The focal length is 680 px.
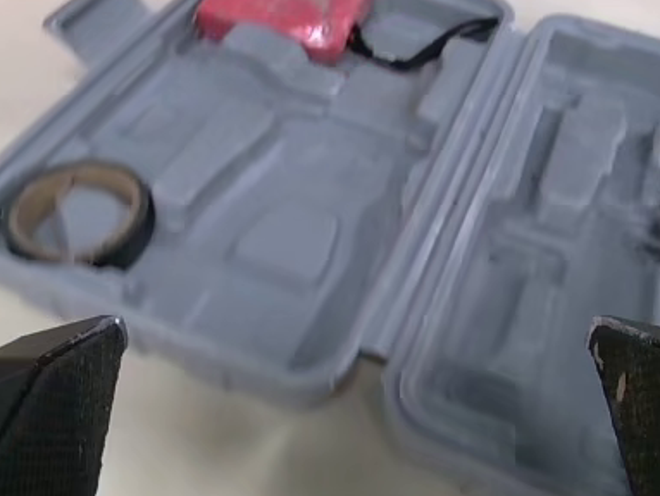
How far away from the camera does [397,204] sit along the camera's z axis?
21.9cm

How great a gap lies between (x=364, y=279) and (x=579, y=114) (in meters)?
0.11

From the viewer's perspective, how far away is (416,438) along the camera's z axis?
14.8 cm

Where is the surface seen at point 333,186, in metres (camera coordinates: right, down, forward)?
(0.001, -0.020, 0.223)

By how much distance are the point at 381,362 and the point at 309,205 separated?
6.6cm

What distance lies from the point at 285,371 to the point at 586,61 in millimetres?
184

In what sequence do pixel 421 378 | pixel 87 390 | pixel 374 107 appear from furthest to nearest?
pixel 374 107 > pixel 421 378 > pixel 87 390

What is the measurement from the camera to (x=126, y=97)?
24.1 centimetres

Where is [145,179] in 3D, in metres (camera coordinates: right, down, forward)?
(-0.060, -0.022, 0.217)

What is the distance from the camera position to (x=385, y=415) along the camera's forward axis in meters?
0.16

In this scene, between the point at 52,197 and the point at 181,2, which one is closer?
the point at 52,197

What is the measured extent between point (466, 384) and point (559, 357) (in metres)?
0.03

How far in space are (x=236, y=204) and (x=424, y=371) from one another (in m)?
0.08

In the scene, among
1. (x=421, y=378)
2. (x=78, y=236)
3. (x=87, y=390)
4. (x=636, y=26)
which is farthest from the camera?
(x=636, y=26)

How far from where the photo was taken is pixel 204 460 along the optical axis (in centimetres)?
16.2

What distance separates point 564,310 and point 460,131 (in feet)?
0.23

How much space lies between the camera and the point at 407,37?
0.952 ft

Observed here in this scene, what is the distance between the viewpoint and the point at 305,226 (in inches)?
8.25

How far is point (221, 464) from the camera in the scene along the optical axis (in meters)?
0.16

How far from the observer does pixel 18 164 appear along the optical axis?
0.21 meters

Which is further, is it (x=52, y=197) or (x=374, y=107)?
(x=374, y=107)

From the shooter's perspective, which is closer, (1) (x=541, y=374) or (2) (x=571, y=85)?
(1) (x=541, y=374)

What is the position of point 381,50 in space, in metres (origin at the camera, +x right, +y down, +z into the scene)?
(0.021, -0.080, 0.281)
